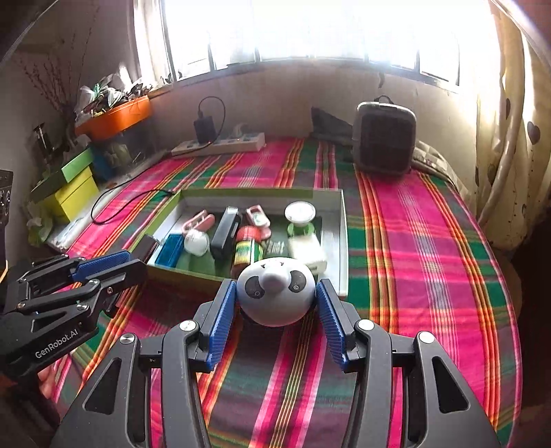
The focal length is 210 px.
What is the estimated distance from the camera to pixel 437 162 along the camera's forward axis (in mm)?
353

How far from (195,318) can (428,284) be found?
0.744ft

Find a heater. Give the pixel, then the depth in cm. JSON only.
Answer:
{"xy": [384, 138], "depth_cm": 30.6}

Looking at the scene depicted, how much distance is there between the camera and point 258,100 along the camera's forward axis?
0.492 metres

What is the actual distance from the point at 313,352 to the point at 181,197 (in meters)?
0.284

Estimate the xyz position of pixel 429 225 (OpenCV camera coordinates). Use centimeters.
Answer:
(22.5, -0.8, 24.6)

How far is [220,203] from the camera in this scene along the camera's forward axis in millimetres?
307

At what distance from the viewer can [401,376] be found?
0.404 feet

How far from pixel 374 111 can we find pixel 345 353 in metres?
0.361

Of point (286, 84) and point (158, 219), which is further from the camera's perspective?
point (286, 84)

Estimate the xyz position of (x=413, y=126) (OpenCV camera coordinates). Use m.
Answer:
(0.239, -0.180, 0.272)

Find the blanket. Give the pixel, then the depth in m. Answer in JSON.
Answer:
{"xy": [430, 241], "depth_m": 0.226}

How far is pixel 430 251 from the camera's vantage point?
21.4cm

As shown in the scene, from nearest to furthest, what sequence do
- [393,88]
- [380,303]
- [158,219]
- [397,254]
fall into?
[380,303]
[397,254]
[158,219]
[393,88]

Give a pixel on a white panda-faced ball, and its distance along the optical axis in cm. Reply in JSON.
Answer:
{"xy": [275, 293], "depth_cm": 11.0}

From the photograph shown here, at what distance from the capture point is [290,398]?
0.128 metres

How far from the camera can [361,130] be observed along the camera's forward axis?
1.035 ft

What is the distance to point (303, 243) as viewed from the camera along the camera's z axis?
0.218 metres

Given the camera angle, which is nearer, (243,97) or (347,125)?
(347,125)

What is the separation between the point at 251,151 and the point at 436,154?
45.8 cm
